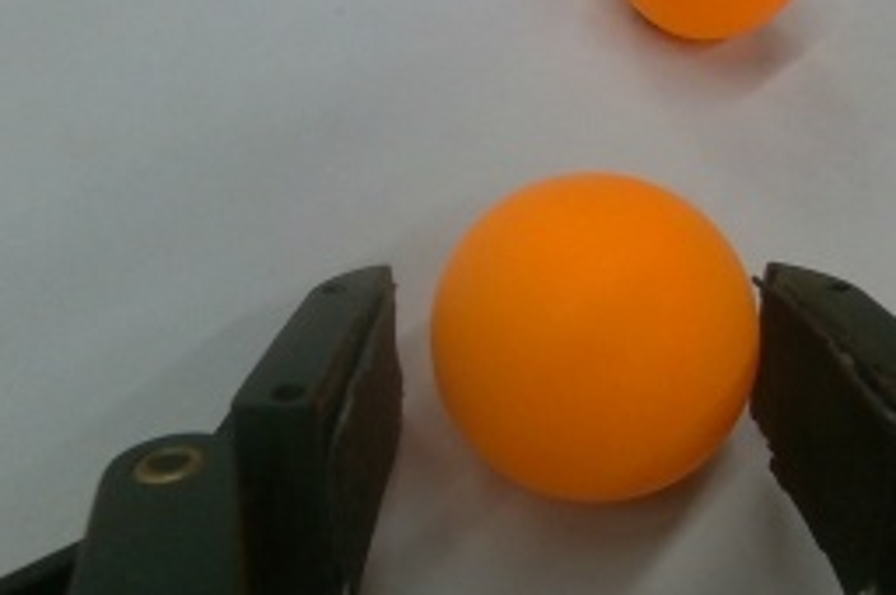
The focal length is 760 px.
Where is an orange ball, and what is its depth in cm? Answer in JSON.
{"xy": [593, 313], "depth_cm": 7.9}
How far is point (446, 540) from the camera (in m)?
0.10
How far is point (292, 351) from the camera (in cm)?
7.4
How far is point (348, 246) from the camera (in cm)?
12.2
